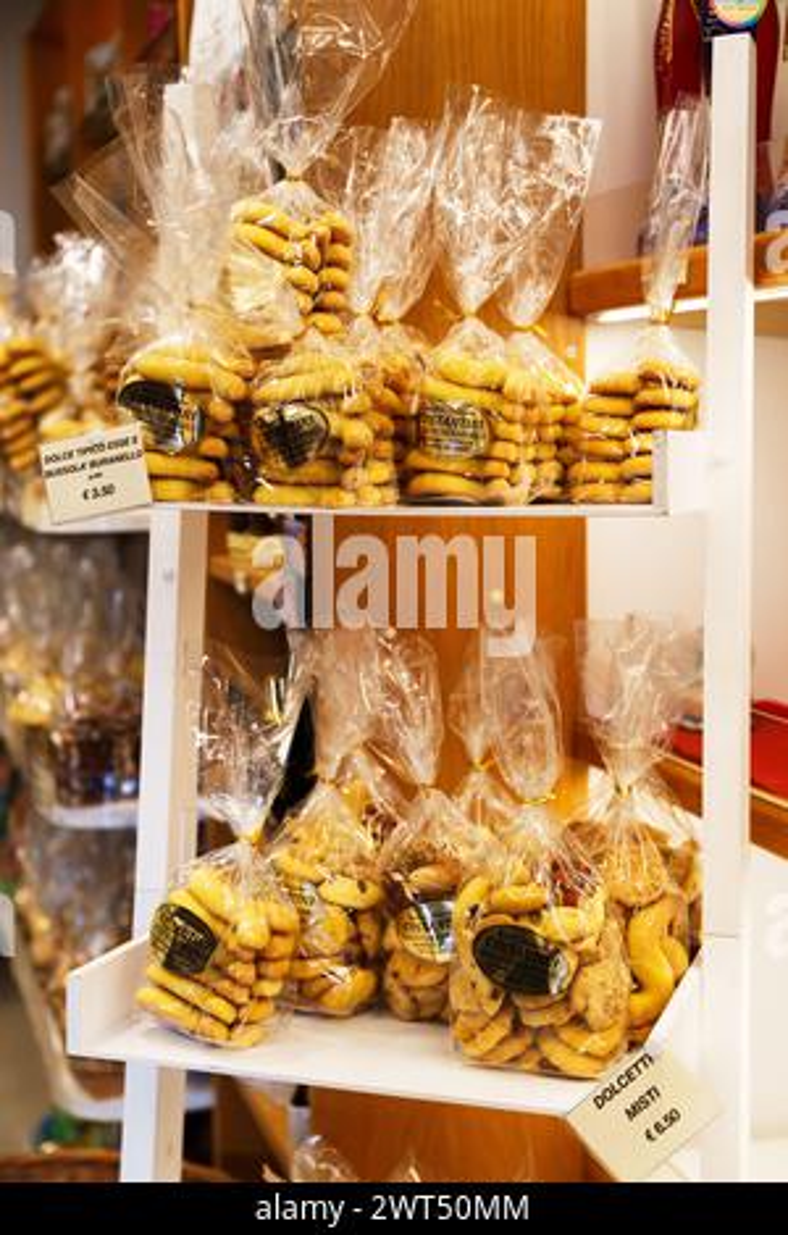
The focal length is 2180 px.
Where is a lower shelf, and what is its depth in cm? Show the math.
Location: (316, 1049)
Edges: (69, 1018), (657, 1044)
Span in the image = sqrt((657 - 69)^2 + (1044 - 1018)^2) = 589 px
True span ≈ 40.9 cm
Depth = focal length * true span / span in the image = 2180 * 40.9 / 589 = 151.4 cm
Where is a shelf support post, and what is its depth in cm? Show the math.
Location: (726, 603)
Edges: (726, 1178), (734, 35)
Span in the image = sqrt((734 - 726)^2 + (1178 - 35)^2) = 1143 px
True span ≈ 75.7 cm
Depth = focal length * true span / span in the image = 2180 * 75.7 / 1143 = 144.4 cm
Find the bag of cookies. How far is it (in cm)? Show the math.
Location: (534, 913)
Edges: (524, 655), (545, 1070)
Span in the image = sqrt((545 - 524)^2 + (1070 - 655)^2) = 416 px
True span ≈ 27.9 cm
Depth = focal length * true span / span in the image = 2180 * 27.9 / 416 = 146.2 cm
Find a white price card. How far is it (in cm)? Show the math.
Location: (644, 1115)
Edges: (589, 1149), (697, 1081)
Span in the image = sqrt((697 - 589)^2 + (1149 - 1081)^2) = 128 px
True span ≈ 8.3 cm
Depth = focal length * true span / span in the image = 2180 * 8.3 / 128 = 141.4 cm
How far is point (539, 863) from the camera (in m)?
1.486
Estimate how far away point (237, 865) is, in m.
1.547
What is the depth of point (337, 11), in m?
1.621
